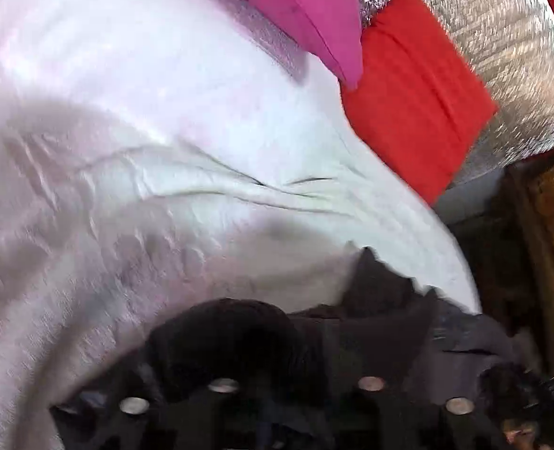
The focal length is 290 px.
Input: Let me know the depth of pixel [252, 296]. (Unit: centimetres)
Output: 20.5 centimetres
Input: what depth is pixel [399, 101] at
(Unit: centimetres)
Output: 49.8 centimetres
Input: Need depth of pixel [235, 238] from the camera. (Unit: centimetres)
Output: 22.0 centimetres
